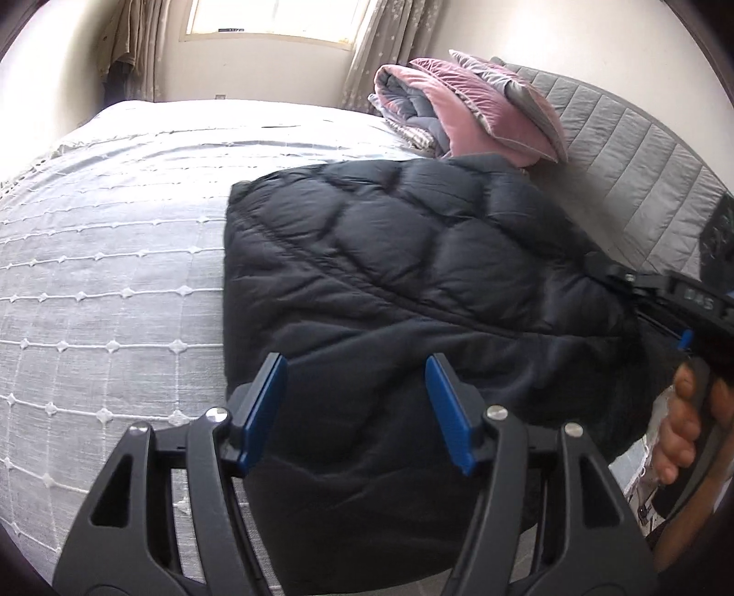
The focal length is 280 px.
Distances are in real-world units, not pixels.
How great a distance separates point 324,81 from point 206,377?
253.2cm

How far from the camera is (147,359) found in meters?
0.194

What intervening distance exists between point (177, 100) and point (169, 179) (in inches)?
82.90

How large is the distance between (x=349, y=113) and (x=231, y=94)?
135.5 centimetres

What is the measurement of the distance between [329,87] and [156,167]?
7.020 feet

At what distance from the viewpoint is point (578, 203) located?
82.2cm

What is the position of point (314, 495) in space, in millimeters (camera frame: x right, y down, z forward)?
(-18, 86, 96)

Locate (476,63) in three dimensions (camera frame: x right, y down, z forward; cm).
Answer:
(50.8, -96.1, 80.8)

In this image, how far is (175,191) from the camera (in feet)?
1.293

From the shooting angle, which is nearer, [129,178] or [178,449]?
[178,449]

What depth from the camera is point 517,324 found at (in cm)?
13.4

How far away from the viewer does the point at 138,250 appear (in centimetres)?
28.0

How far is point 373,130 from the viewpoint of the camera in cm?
100.2

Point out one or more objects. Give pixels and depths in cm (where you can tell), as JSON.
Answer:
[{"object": "grey padded headboard", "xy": [642, 151]}, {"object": "black puffer jacket", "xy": [413, 257]}, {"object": "bed", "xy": [115, 275], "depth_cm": 24.4}]

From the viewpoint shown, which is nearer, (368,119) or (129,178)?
(129,178)

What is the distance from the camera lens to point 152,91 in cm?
134.5

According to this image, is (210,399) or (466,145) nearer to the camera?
(210,399)

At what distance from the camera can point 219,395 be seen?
0.642ft
